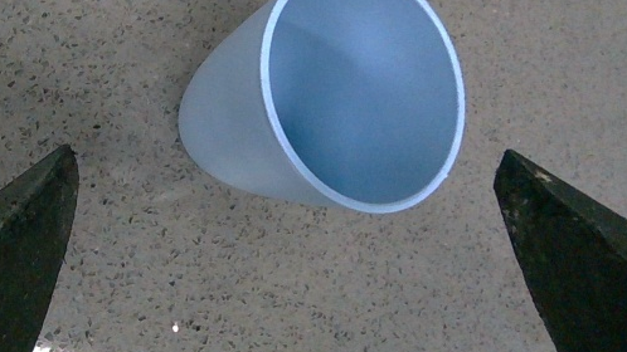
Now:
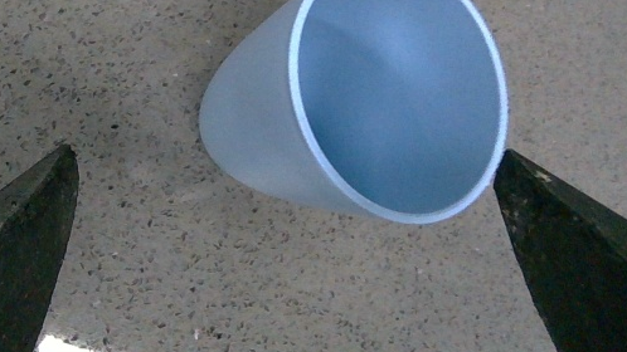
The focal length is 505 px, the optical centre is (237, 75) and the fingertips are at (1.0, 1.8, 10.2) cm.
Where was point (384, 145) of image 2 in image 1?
[353, 142]
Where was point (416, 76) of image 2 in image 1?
[382, 77]
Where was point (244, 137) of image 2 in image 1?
[220, 136]
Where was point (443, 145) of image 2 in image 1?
[408, 142]
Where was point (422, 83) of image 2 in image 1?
[388, 84]
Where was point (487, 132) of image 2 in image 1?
[447, 130]
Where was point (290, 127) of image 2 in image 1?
[263, 127]
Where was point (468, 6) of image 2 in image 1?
[430, 13]
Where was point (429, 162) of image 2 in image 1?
[395, 158]
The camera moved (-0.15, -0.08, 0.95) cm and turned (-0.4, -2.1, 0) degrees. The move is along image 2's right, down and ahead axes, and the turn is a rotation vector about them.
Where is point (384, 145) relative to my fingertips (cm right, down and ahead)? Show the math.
Match in image 1: (353, 142)
Lens distortion: small, but the shift is too small to rely on once the turn is undone
Estimated depth ≈ 18.7 cm
Right of the camera = (x - centre x) · depth / focal length = (384 - 237) · 18.7 / 505 = 5.4 cm
Down from the camera = (y - centre y) · depth / focal length = (145 - 75) · 18.7 / 505 = 2.6 cm
From the fingertips = (right, down, depth) - fingertips = (5.4, 2.6, 18.7) - (1.0, 1.8, 10.2) = (4.4, 0.8, 8.5) cm
If I closed now, would that point be between the fingertips? no
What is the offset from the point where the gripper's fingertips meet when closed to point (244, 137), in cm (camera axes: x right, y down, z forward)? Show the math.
Match in image 1: (220, 136)
Lens distortion: small
Corrected for the turn = (220, 136) rotated by (0.4, 2.1, 0) degrees = (239, 132)
Disparity in x = 239 - 244 = -5 px, too small to triangulate
Estimated depth ≈ 16.0 cm
Right of the camera = (x - centre x) · depth / focal length = (244 - 237) · 16.0 / 505 = 0.2 cm
Down from the camera = (y - centre y) · depth / focal length = (137 - 75) · 16.0 / 505 = 2.0 cm
From the fingertips = (right, down, depth) - fingertips = (0.2, 2.0, 16.0) - (1.0, 1.8, 10.2) = (-0.8, 0.2, 5.8) cm
If I closed now, would that point be between the fingertips? no
